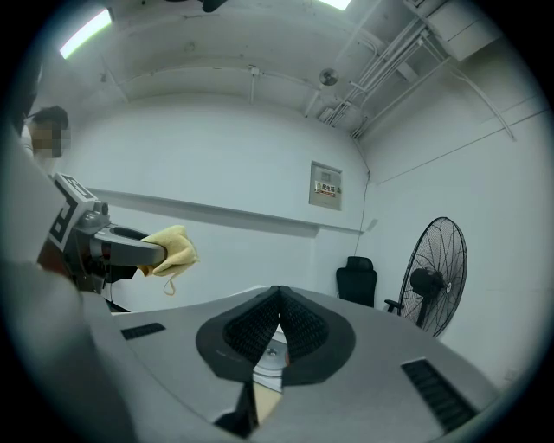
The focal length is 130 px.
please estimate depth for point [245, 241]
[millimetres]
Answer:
The depth is 1253 millimetres.
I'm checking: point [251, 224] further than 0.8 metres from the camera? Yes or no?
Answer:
Yes.
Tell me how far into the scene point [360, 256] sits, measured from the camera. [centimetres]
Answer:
141.1 centimetres from the camera.
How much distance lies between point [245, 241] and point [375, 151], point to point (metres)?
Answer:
Around 2.034 metres.
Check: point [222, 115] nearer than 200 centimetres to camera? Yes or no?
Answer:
Yes.
